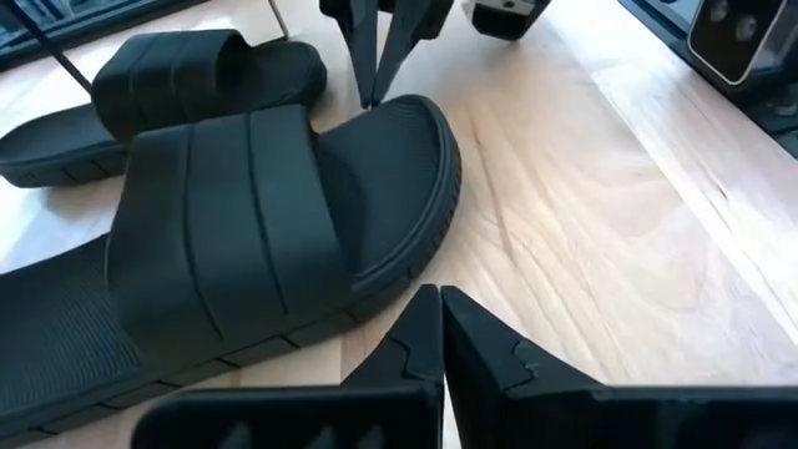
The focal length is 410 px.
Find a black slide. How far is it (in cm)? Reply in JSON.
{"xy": [281, 222], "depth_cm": 14.0}
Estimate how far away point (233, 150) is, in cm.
16.0
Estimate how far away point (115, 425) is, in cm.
15.7
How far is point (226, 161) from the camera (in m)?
0.156
